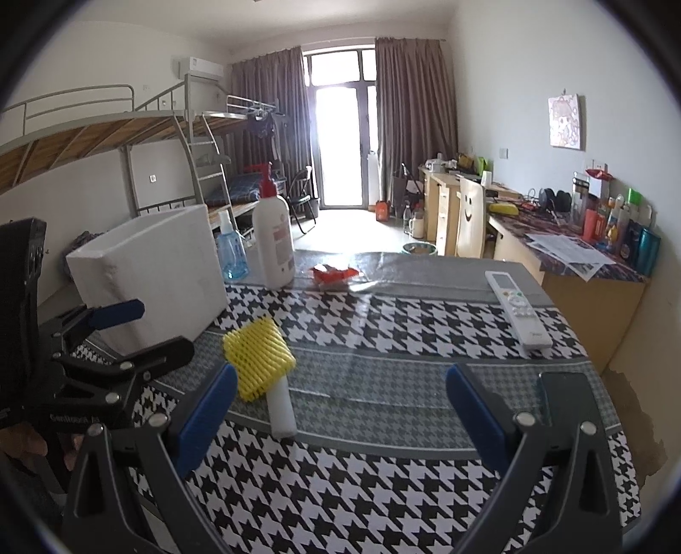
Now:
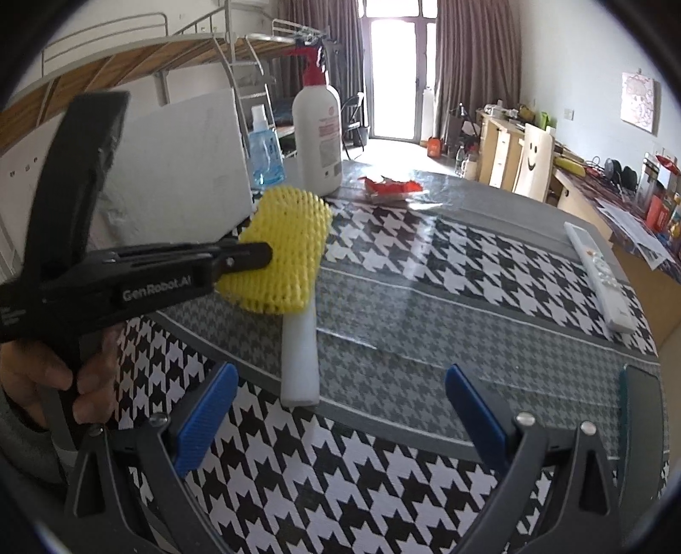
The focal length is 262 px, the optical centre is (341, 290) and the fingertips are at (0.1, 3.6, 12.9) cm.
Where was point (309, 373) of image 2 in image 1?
[288, 415]
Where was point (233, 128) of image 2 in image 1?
[209, 240]
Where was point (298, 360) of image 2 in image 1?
[280, 408]
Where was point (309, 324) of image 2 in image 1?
[283, 385]
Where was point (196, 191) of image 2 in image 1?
[185, 292]
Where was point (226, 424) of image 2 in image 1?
[235, 455]
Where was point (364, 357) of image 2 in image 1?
[322, 403]
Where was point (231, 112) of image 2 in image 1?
[206, 227]
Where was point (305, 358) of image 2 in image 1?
[284, 407]
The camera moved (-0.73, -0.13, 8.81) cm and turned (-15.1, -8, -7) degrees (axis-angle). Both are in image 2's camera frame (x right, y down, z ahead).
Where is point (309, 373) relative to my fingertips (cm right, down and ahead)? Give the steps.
In image 1: (288, 415)
Lens distortion: too large to triangulate
Estimated depth ≈ 14.4 cm
Right of the camera = (x - centre x) · depth / focal length = (309 - 341) · 14.4 / 262 = -1.8 cm
Down from the camera = (y - centre y) · depth / focal length = (373 - 290) · 14.4 / 262 = 4.6 cm
Offset = (right, down, depth) - fingertips = (-1.8, 4.6, 14.4) - (0.1, 3.6, 12.9) = (-1.9, 1.0, 1.5) cm
Would the fingertips close on that exact spot? maybe
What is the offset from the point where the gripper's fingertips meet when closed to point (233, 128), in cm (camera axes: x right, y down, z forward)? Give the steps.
In image 1: (209, 240)
Lens distortion: too large to triangulate
Estimated depth ≈ 22.0 cm
Right of the camera ≈ -11.4 cm
Down from the camera ≈ -17.1 cm
Offset = (right, down, depth) - fingertips = (-11.4, -17.1, 22.0) - (0.1, 3.6, 12.9) = (-11.5, -20.7, 9.1) cm
Would the fingertips close on that exact spot? no
